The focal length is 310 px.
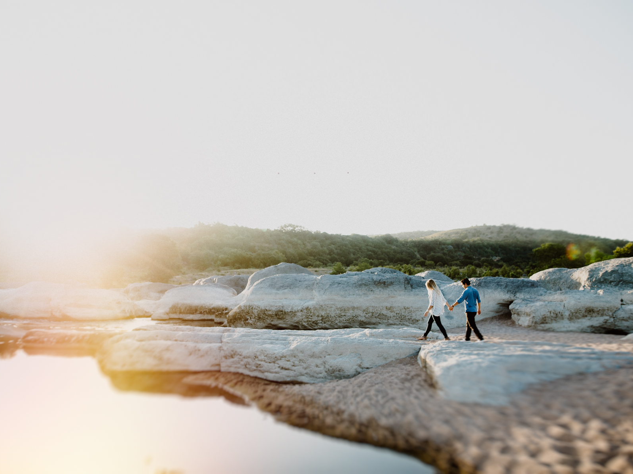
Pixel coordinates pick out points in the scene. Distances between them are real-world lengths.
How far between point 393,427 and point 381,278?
5765 mm

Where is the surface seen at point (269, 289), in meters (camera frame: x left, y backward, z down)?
(1.61, -10.81, 1.84)

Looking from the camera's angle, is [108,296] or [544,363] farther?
[108,296]

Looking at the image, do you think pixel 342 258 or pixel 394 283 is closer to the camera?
pixel 394 283

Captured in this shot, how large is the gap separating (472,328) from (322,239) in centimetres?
3546

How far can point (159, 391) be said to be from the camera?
655cm

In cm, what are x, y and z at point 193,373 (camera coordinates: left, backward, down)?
(282, -722, 315)

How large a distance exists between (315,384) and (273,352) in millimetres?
1303

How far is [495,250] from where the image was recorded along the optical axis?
43368mm

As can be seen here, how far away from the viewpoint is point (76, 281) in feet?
76.1

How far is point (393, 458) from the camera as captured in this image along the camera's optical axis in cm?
408

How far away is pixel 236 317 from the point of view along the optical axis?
1101 cm

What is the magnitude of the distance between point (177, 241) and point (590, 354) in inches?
1601

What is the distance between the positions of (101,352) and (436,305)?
8.47 m

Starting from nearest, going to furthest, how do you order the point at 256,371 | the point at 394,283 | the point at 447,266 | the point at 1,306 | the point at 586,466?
the point at 586,466, the point at 256,371, the point at 394,283, the point at 1,306, the point at 447,266

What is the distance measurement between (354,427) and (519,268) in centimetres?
3417

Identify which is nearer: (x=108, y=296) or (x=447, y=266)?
(x=108, y=296)

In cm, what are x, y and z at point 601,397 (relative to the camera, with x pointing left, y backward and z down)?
(-389, -410, 219)

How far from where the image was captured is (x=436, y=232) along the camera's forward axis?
6989cm

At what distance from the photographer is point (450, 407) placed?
14.9ft

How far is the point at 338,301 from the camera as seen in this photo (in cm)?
993

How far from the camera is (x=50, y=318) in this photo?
1323 centimetres

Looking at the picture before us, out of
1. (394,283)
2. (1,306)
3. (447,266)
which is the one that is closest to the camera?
(394,283)
